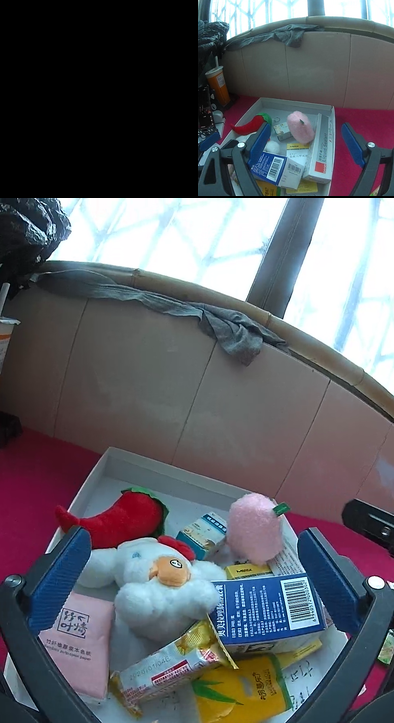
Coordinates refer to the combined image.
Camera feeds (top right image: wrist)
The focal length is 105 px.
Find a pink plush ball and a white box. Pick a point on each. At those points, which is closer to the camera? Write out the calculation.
Pink plush ball: at (301, 128), depth: about 19.5 cm
White box: at (290, 102), depth: about 33.3 cm
Comparison: 19.5 < 33.3
Closer: pink plush ball
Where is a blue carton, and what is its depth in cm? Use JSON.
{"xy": [272, 166], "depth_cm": 12.7}
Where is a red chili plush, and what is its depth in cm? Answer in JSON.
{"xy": [248, 126], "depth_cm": 23.7}
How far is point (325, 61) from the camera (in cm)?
29.8
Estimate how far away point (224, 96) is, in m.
0.34
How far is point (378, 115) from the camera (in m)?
0.30
